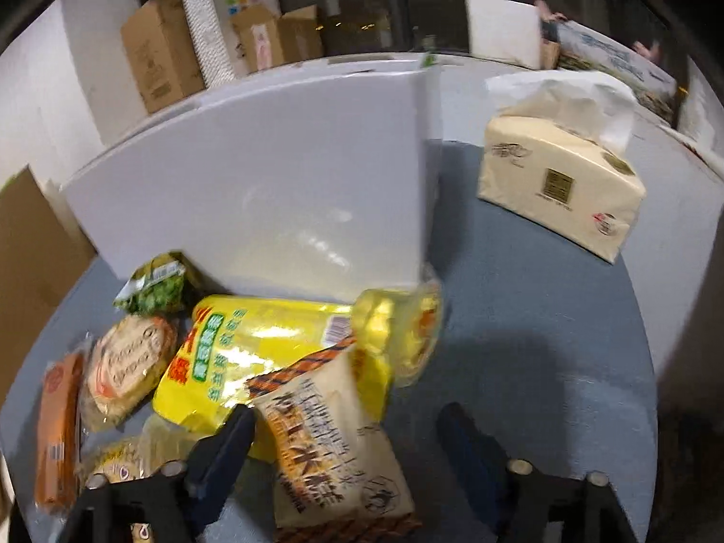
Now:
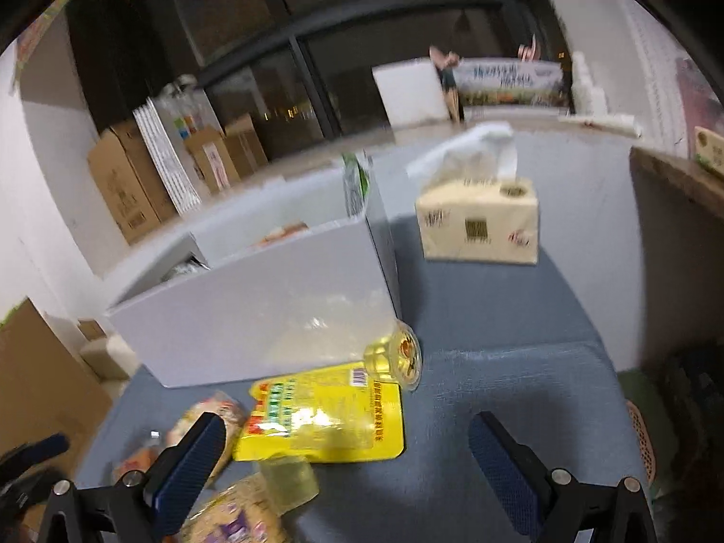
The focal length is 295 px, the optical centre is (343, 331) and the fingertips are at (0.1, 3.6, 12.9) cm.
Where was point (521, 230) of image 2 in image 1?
[610, 215]
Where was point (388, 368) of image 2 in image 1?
[386, 340]
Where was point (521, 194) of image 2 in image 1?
[626, 173]
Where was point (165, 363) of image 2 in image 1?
[115, 244]
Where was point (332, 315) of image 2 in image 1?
[331, 233]
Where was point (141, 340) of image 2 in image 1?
[94, 212]
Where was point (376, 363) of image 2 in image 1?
[370, 322]
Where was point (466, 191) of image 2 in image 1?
[558, 136]
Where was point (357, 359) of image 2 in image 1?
[343, 302]
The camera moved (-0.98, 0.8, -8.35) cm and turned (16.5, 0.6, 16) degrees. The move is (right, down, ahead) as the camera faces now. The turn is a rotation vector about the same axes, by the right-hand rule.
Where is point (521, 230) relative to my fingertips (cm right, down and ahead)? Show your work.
Match in image 1: (610, 215)
Lens distortion: too large to triangulate
Depth ≈ 24.5 cm
Right of the camera ≈ 17.9 cm
Down from the camera ≈ -10.1 cm
Offset = (right, down, depth) − fingertips = (17.9, -10.1, 24.5) − (0.1, 3.6, 12.9) = (17.8, -13.7, 11.6) cm
If I closed now, would that point be between the fingertips? no
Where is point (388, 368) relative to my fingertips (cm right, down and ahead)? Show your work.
Match in image 1: (386, 340)
Lens distortion: small
Without the rotation = (386, 340) rotated by (-16.5, -0.6, -16) degrees = (398, 414)
Disparity in y = 414 − 368 = 46 px
Pixels from centre = 414 − 331 = 83 px
Depth = (focal length × move down − pixels from centre × move ahead) / disparity = (295 × 0.8 − 83 × (-8.35)) / 46 = (236 − (-693.05)) / 46 = 929.05 / 46 = 20.2 cm
Right of the camera = (x − centre x) × depth / focal length = (388 − 343) × 20.2 / 295 = 3.1 cm
Down from the camera = (y − centre y) × depth / focal length = (368 − 331) × 20.2 / 295 = 2.5 cm
Offset = (right, down, depth) − fingertips = (3.1, 2.5, 20.2) − (0.1, 3.6, 12.9) = (3.0, -1.1, 7.3) cm
If I closed now, would that point be between the fingertips? no
